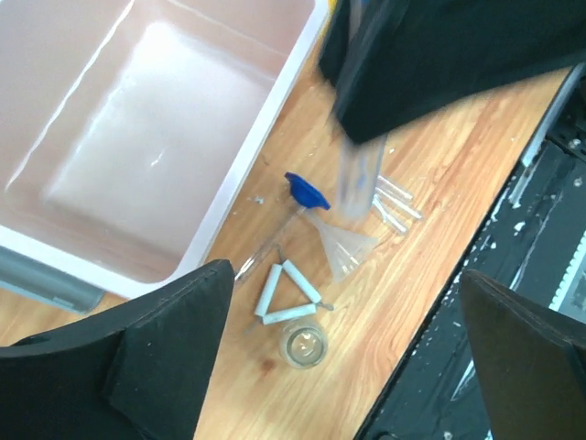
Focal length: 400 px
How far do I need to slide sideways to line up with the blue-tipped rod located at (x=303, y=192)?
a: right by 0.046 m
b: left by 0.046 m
b
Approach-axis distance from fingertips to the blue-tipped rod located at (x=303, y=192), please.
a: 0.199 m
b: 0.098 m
a
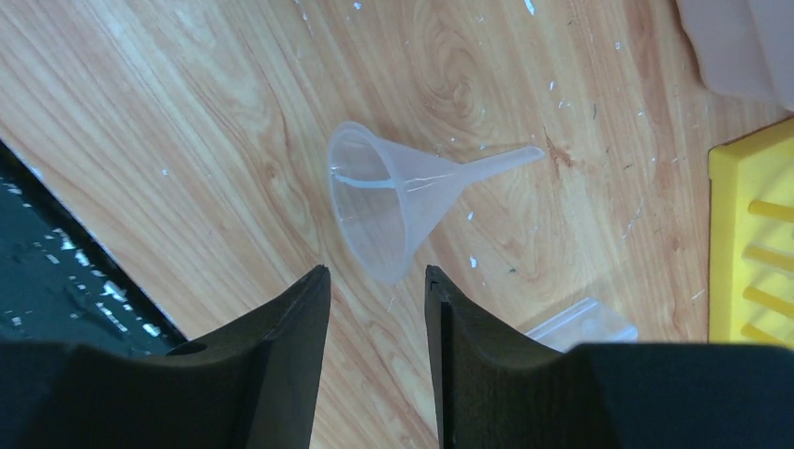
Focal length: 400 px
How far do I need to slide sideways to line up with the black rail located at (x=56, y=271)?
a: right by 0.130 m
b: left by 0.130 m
b
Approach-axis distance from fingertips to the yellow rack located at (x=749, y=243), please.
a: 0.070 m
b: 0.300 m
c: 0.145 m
a
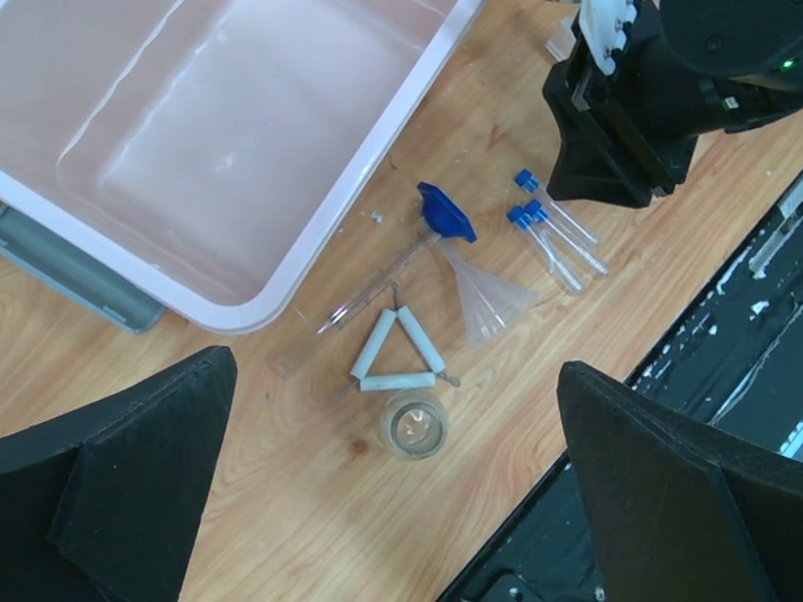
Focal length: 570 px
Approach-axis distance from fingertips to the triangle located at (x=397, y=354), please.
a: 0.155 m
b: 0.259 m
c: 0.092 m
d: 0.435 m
a
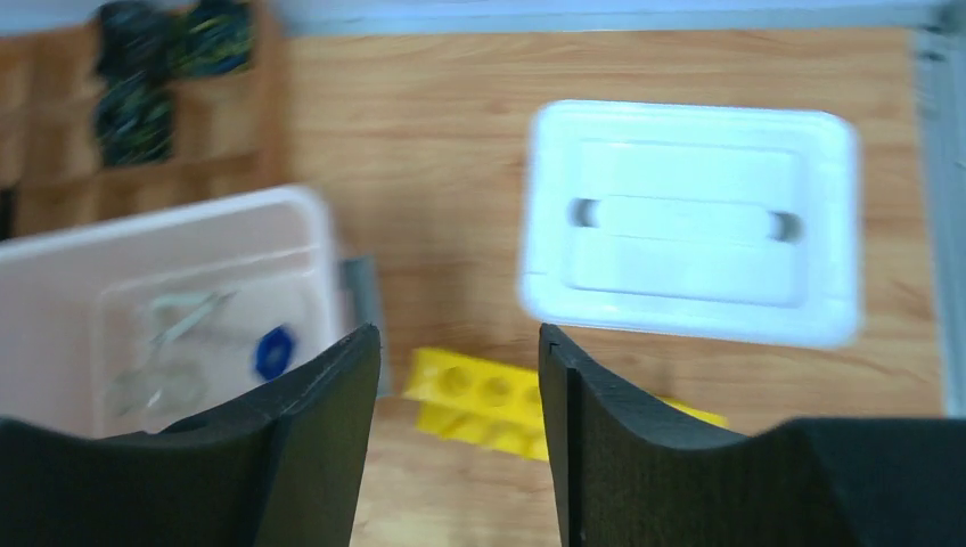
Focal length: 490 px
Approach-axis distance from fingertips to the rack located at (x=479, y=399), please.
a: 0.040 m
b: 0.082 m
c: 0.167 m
b
